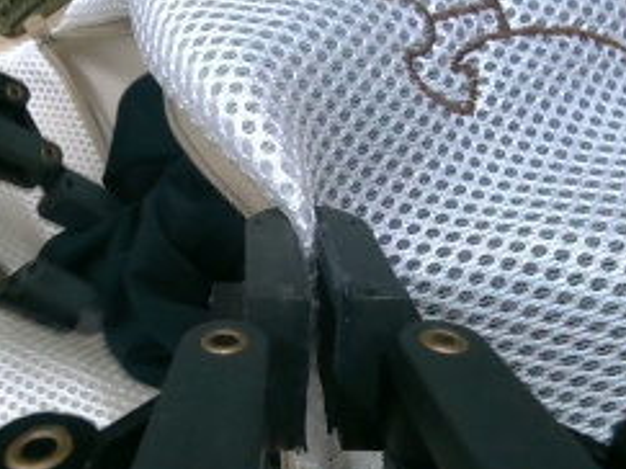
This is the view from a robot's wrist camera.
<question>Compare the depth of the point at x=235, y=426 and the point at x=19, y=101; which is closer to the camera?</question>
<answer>the point at x=235, y=426</answer>
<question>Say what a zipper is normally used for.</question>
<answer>fastening and unfastening an opening</answer>
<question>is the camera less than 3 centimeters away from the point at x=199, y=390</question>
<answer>no</answer>
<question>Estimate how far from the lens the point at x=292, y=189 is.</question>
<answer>11.1 centimeters</answer>
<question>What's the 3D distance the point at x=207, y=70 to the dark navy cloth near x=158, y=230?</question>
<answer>6.1 centimeters</answer>
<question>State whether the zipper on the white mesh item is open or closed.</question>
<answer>open</answer>
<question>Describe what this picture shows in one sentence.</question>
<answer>Black gripper fingers pinch the edge of a white mesh bag with a beige zipper, while another black gripper is beside dark cloth at its opening.</answer>
